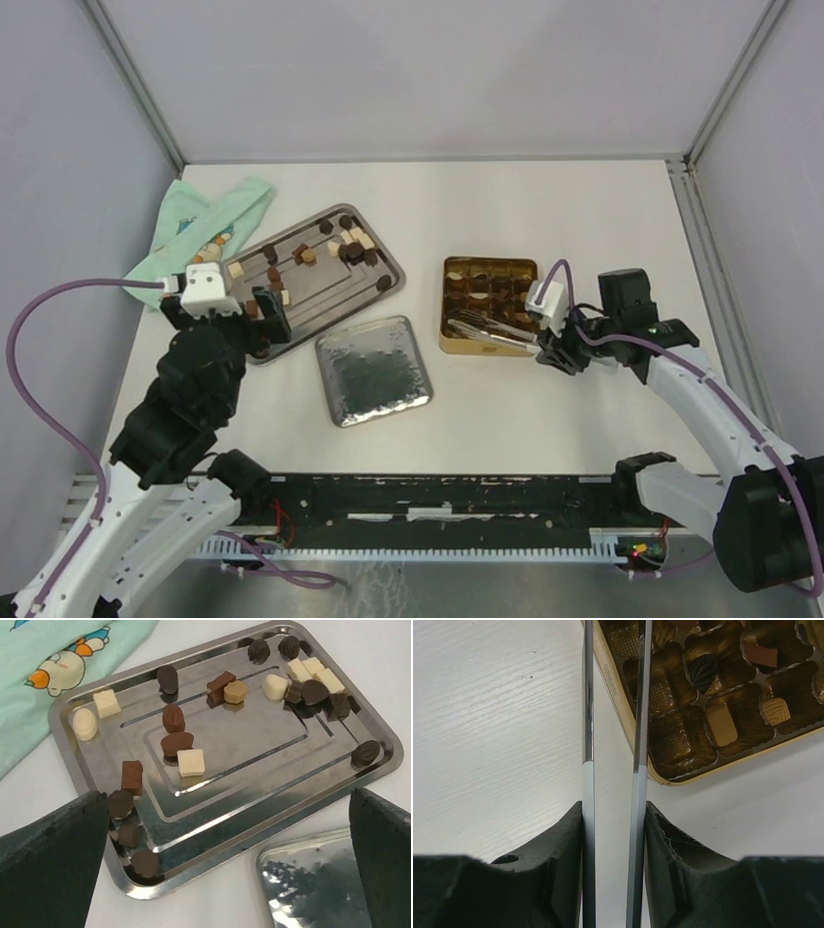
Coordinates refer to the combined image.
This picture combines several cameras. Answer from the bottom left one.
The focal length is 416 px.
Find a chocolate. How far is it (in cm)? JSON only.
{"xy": [177, 742], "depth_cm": 45.2}
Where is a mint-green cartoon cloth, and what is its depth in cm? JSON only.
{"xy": [27, 658], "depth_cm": 46.5}
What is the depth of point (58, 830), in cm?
10.5
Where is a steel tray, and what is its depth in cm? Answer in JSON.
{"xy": [252, 749], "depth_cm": 47.1}
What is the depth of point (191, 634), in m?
0.556
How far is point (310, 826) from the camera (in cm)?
43.1
